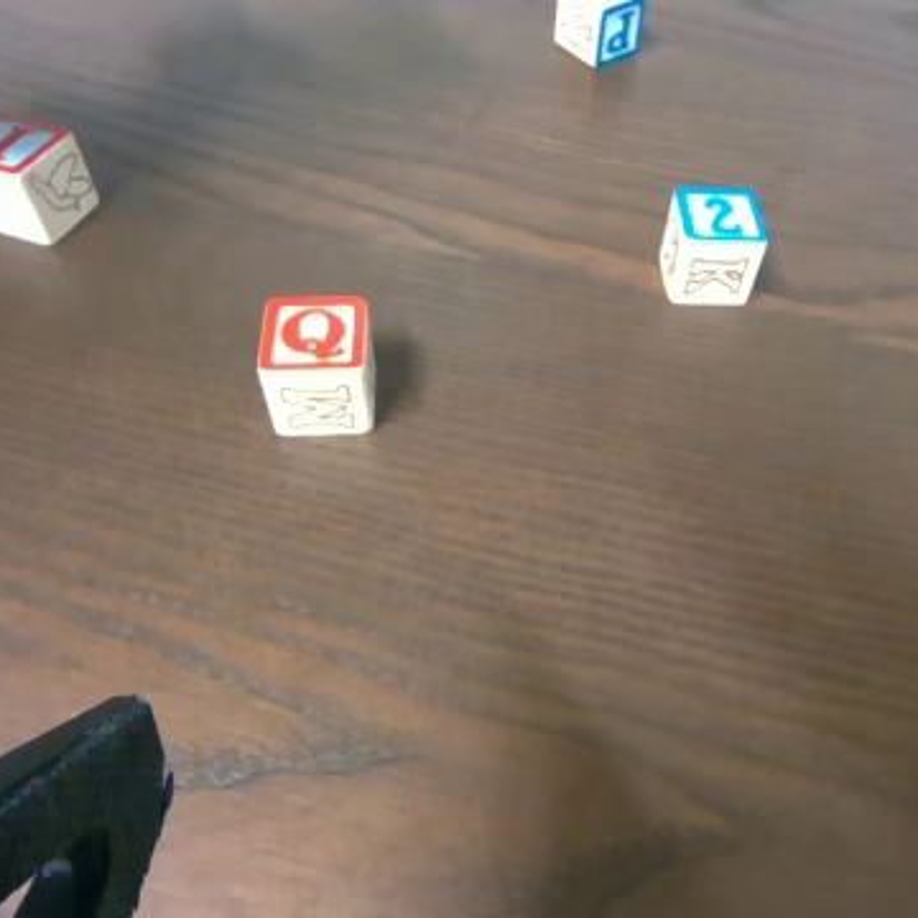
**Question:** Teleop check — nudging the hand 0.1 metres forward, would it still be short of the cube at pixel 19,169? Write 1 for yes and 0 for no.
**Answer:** 1

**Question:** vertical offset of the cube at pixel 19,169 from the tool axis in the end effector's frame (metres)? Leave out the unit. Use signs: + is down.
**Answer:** -0.044

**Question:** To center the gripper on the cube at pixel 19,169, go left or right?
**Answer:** left

